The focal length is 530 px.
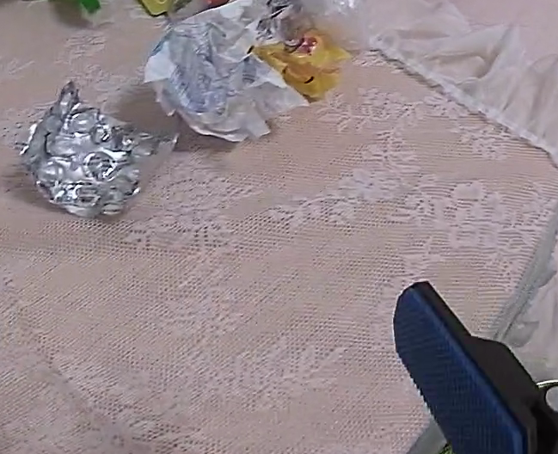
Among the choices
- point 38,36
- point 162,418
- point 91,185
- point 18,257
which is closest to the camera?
point 162,418

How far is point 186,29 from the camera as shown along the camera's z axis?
287 mm

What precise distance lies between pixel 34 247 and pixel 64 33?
190 millimetres

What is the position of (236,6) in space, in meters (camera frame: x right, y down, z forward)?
(-0.022, -0.130, 0.294)

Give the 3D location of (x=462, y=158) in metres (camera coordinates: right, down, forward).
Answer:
(0.119, -0.040, 0.325)

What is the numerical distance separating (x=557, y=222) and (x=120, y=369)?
28.6 centimetres

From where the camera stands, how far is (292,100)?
0.983 ft

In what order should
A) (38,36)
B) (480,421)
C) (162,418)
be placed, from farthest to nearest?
(38,36), (162,418), (480,421)

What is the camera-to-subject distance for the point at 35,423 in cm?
21.9

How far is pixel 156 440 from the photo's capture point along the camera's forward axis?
224 mm

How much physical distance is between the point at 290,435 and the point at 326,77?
211mm

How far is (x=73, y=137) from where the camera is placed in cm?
28.7

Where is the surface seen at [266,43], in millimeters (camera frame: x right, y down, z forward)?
(-6, -123, 344)

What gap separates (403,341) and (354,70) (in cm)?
28.3

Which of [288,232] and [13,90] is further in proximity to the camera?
[13,90]

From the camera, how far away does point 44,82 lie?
33.4 cm

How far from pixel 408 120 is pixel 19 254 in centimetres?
25.4

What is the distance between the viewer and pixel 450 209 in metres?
0.30

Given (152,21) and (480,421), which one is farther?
(152,21)

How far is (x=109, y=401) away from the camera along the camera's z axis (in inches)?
9.07

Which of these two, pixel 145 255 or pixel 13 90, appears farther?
pixel 13 90

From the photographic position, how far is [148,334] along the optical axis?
25.1 centimetres

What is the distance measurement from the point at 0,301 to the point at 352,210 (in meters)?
0.20
